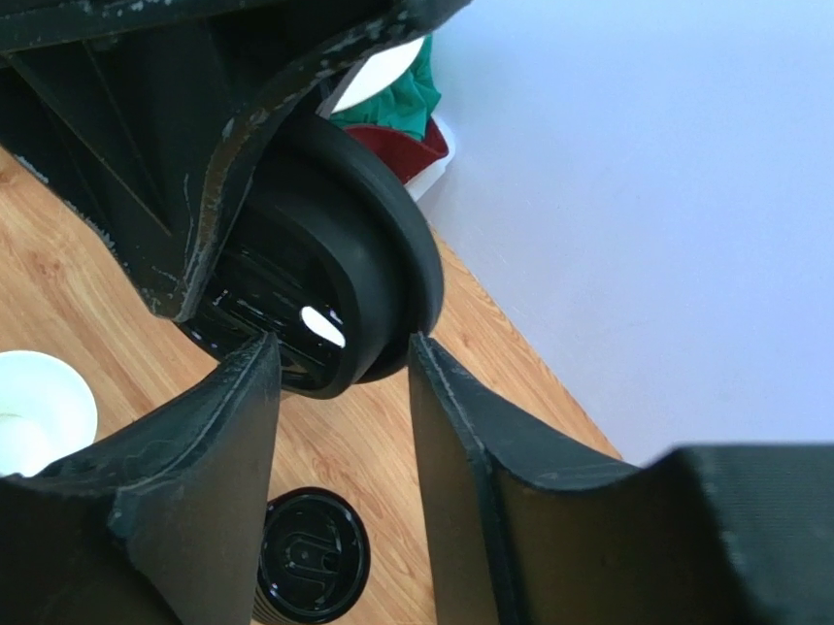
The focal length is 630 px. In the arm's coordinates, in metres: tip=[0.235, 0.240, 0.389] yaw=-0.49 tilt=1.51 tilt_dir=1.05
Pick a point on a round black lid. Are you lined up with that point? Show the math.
Round black lid: pixel (314, 548)
Going straight down, the gripper lands at: (344, 350)
Gap right in the image ≈ 0.157 m, after correcting for the viewing angle (in raw pixels, the point is left of the landing spot)
Gap up in the image ≈ 0.031 m, after correcting for the viewing angle (in raw pixels, the point is below the landing spot)
Image right, in the arm's axes = (cos(yaw), sin(yaw)) = (cos(-0.49), sin(-0.49)) = (0.882, -0.471)
Image up, in the arm's axes = (-sin(yaw), cos(yaw)) = (0.471, 0.882)
Move = gap right × image right + gap up × image up = 0.157 × (0.882, -0.471) + 0.031 × (0.471, 0.882) = (0.153, -0.047) m
New position = tip + move = (0.235, 0.240) + (0.153, -0.047) = (0.388, 0.193) m
Length of the move = √(0.153² + (-0.047)²) = 0.160 m
Lined up (within 0.02 m)? 0.160 ≥ 0.02, so no
